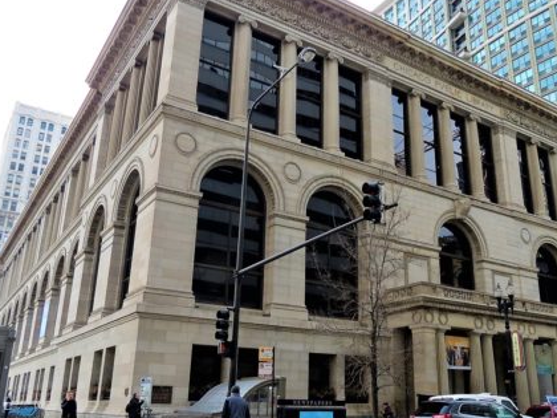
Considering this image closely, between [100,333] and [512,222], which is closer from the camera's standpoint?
[100,333]

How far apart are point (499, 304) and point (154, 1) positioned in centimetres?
2711

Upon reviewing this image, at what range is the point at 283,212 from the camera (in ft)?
102

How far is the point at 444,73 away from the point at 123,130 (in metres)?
24.0

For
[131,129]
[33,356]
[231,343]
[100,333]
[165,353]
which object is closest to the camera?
[231,343]

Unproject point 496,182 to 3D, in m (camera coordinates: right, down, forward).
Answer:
(17.34, -2.12, 43.76)

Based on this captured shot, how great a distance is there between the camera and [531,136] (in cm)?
4725

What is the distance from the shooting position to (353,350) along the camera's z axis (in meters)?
29.0

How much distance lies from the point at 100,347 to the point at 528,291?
97.0ft

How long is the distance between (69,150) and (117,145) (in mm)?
19349

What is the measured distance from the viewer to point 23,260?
73.9 metres

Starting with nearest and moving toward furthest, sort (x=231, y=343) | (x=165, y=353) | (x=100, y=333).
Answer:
(x=231, y=343) < (x=165, y=353) < (x=100, y=333)

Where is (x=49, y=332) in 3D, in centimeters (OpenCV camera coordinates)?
(-1847, 1001, 4713)

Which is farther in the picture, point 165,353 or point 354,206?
point 354,206

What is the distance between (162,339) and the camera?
26.2 metres

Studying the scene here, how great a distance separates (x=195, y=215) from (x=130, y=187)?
7169mm

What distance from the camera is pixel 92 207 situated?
40442 mm

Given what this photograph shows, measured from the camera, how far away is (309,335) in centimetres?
2995

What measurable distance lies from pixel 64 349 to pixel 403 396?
74.6 feet

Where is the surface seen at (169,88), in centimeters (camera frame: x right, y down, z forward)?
(-569, -631, 3015)

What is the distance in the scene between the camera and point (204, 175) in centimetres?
3062

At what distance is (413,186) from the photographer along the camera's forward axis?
1471 inches

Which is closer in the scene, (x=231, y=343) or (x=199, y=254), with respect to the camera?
(x=231, y=343)
